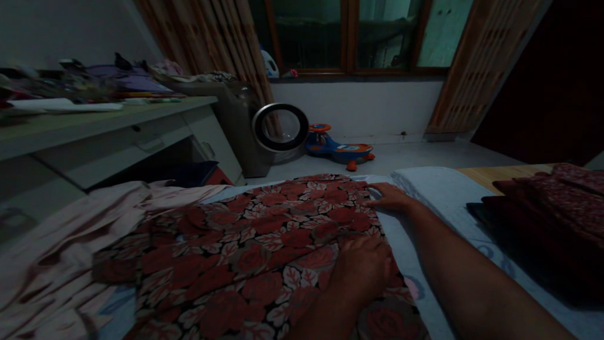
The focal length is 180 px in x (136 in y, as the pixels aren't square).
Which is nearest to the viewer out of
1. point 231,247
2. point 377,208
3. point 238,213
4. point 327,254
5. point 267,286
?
point 267,286

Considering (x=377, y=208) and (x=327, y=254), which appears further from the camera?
(x=377, y=208)

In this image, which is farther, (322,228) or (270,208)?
(270,208)

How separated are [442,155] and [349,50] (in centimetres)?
160.8

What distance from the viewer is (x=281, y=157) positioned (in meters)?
2.027

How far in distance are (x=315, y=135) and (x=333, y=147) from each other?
13.40 inches

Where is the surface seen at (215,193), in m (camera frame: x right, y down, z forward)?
(-0.243, 0.095, 0.581)

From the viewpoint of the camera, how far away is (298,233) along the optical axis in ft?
1.220

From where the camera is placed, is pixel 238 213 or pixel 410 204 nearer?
pixel 410 204

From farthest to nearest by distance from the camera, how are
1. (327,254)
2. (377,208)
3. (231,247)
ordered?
1. (377,208)
2. (231,247)
3. (327,254)

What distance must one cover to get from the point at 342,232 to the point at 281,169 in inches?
61.08

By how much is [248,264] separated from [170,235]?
7.64 inches

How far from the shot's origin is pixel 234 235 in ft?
1.311

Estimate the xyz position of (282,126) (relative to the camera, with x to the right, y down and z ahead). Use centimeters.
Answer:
(-16.1, -52.5, 176.7)

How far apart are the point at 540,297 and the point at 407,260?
177mm

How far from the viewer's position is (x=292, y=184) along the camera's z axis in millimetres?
546

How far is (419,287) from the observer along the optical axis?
238mm

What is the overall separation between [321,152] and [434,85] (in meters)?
1.477

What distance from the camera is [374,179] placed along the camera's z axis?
1.817 ft

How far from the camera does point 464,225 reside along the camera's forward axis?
30.8 centimetres

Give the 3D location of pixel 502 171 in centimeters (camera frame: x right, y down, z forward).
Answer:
(63.5, 0.7, 47.0)

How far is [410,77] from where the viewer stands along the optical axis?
172.1 cm

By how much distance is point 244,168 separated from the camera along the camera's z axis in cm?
150.2
